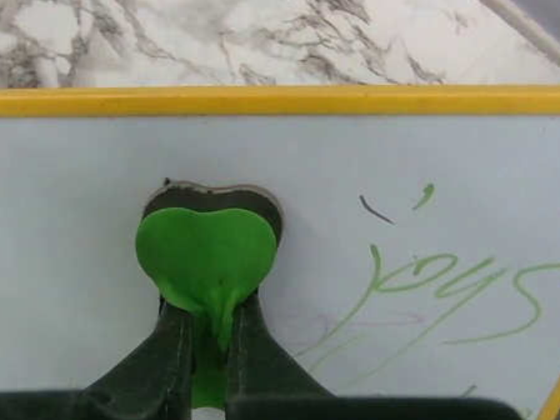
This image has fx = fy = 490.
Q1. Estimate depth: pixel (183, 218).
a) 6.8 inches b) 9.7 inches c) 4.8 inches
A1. c

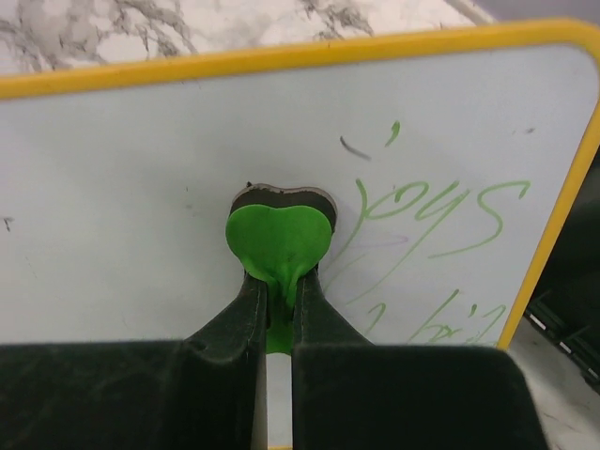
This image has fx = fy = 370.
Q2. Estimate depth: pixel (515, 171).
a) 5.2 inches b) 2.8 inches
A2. a

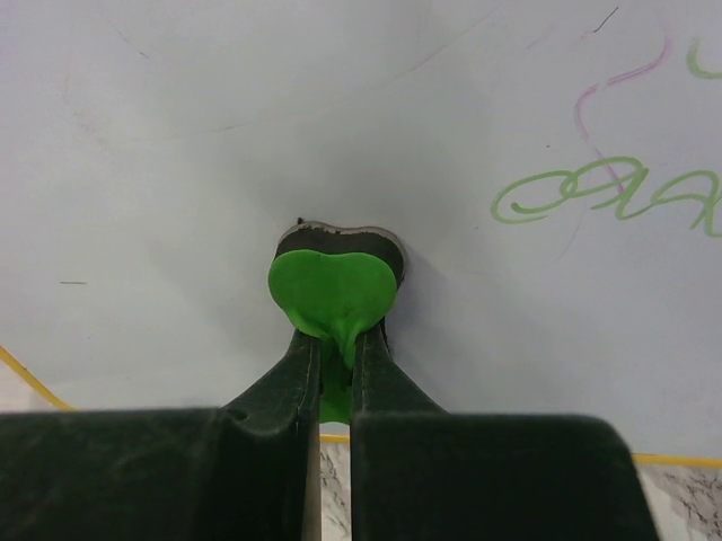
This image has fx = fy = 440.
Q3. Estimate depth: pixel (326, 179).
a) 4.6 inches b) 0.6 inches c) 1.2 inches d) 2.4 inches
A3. a

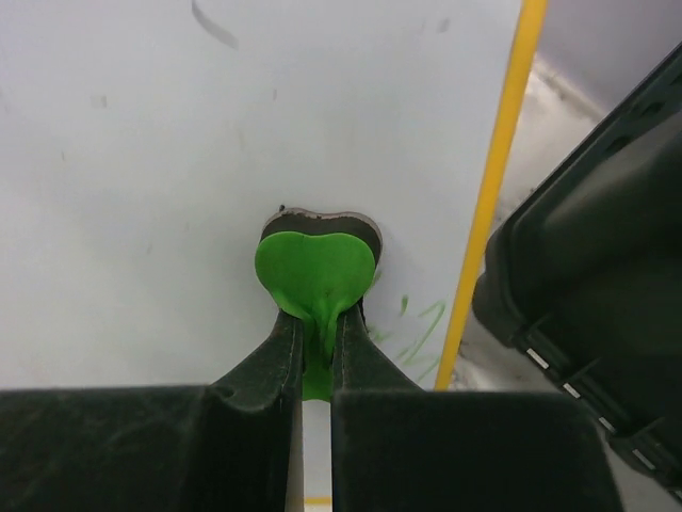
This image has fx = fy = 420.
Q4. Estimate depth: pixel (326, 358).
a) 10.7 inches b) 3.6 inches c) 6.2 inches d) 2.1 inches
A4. b

